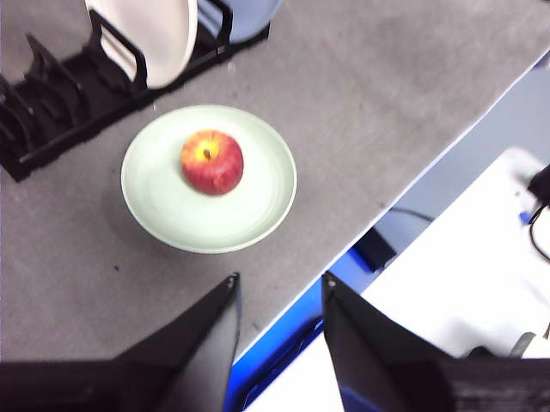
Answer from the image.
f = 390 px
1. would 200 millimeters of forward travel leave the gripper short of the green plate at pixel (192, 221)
yep
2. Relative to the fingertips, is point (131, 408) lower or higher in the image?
lower
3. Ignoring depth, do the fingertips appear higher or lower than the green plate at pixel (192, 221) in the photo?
lower
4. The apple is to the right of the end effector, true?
nope
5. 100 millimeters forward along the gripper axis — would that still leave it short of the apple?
yep
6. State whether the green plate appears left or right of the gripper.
left
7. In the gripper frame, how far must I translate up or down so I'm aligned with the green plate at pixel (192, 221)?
down: 100 millimeters
